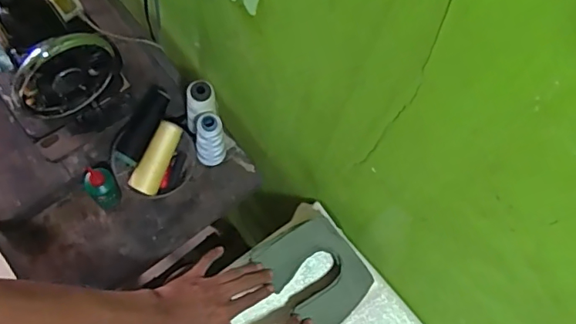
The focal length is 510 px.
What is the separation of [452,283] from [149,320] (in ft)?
1.19

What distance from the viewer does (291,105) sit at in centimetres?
71.6

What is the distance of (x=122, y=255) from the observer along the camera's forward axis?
2.461ft

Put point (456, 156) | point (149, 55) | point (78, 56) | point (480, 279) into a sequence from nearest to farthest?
point (456, 156)
point (480, 279)
point (78, 56)
point (149, 55)

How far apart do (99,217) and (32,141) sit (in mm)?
159

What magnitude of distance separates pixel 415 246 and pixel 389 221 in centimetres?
4.5

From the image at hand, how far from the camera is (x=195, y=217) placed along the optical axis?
77.8 cm

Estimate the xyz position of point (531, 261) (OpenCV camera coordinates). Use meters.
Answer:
(0.216, 0.089, 0.469)

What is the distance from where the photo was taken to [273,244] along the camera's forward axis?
71.8cm

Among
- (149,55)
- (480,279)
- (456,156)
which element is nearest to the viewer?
(456,156)

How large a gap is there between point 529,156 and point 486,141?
1.46 inches

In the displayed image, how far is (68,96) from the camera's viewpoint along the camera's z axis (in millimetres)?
678

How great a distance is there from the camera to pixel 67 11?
680mm

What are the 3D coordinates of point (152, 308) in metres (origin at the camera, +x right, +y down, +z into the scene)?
(-0.156, 0.169, 0.571)

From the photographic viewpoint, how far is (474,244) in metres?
0.53

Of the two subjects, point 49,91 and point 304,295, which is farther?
point 304,295

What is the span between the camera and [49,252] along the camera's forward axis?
2.376 ft

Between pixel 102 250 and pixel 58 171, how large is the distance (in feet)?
0.45

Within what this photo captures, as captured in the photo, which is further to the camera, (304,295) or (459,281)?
(304,295)

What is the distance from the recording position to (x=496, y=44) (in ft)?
1.18

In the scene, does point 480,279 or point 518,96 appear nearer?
point 518,96

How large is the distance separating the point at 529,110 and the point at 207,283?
0.42 meters

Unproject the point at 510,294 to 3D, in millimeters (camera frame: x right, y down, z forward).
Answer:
(226, 136, 537)
